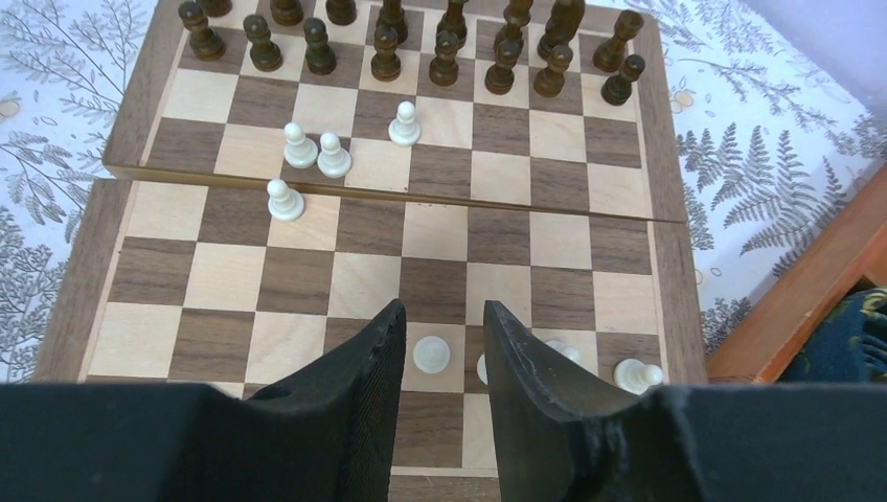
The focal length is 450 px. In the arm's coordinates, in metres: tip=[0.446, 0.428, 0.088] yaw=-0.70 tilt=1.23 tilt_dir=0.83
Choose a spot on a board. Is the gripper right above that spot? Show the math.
Board: at (568, 154)
Spot straight below the gripper: (433, 338)
Error right in the image ≈ 0.072 m
Error up in the image ≈ 0.098 m
Image right, in the arm's axes = (cos(yaw), sin(yaw)) = (cos(-0.70), sin(-0.70)) = (0.765, -0.644)
Image up, in the arm's axes = (-sin(yaw), cos(yaw)) = (0.644, 0.765)
Move = error right × image right + error up × image up = 0.072 × (0.765, -0.644) + 0.098 × (0.644, 0.765) = (0.118, 0.029) m
Target = tip + move = (0.446, 0.428) + (0.118, 0.029) = (0.564, 0.457) m
Length of the move = √(0.118² + 0.029²) = 0.122 m
Lined up (within 0.02 m)? 0.122 ≥ 0.02, so no
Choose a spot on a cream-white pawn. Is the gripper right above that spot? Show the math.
Cream-white pawn: at (285, 199)
Spot straight below the gripper: (433, 338)
Error right in the image ≈ -0.065 m
Error up in the image ≈ 0.056 m
Image right, in the arm's axes = (cos(yaw), sin(yaw)) = (cos(-0.70), sin(-0.70)) = (0.765, -0.644)
Image up, in the arm's axes = (-sin(yaw), cos(yaw)) = (0.644, 0.765)
Move = error right × image right + error up × image up = -0.065 × (0.765, -0.644) + 0.056 × (0.644, 0.765) = (-0.014, 0.085) m
Target = tip + move = (0.446, 0.428) + (-0.014, 0.085) = (0.432, 0.513) m
Length of the move = √((-0.014)² + 0.085²) = 0.086 m
Lined up (within 0.02 m)? 0.086 ≥ 0.02, so no
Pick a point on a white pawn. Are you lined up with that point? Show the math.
White pawn: at (405, 131)
Spot straight below the gripper: (433, 338)
Error right in the image ≈ -0.015 m
Error up in the image ≈ 0.100 m
Image right, in the arm's axes = (cos(yaw), sin(yaw)) = (cos(-0.70), sin(-0.70)) = (0.765, -0.644)
Image up, in the arm's axes = (-sin(yaw), cos(yaw)) = (0.644, 0.765)
Move = error right × image right + error up × image up = -0.015 × (0.765, -0.644) + 0.100 × (0.644, 0.765) = (0.053, 0.086) m
Target = tip + move = (0.446, 0.428) + (0.053, 0.086) = (0.499, 0.514) m
Length of the move = √(0.053² + 0.086²) = 0.101 m
Lined up (within 0.02 m)? 0.101 ≥ 0.02, so no
